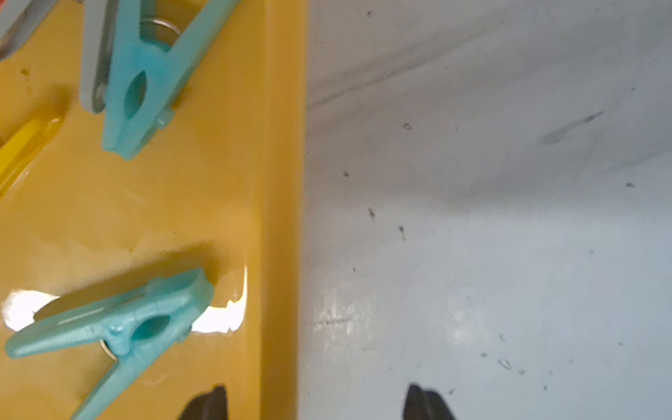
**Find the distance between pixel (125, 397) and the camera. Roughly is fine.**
16 centimetres from the camera.

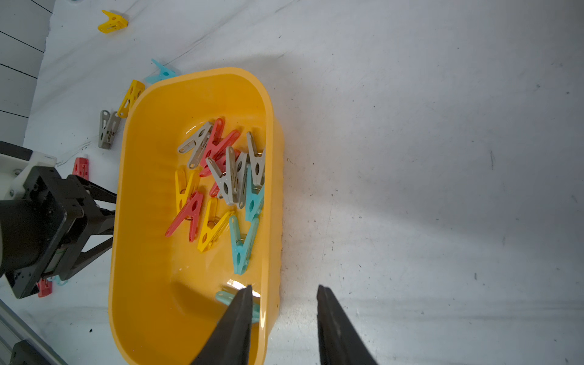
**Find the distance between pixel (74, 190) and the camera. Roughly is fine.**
18 centimetres from the camera.

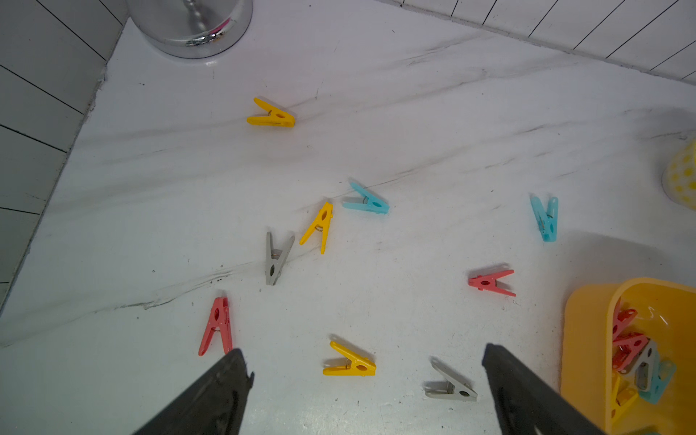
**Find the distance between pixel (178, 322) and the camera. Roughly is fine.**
26 centimetres from the camera.

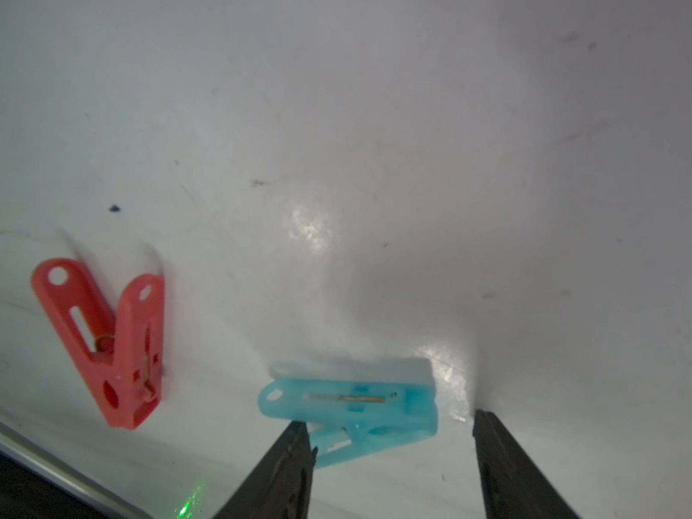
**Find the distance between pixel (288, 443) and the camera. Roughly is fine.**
8 centimetres from the camera.

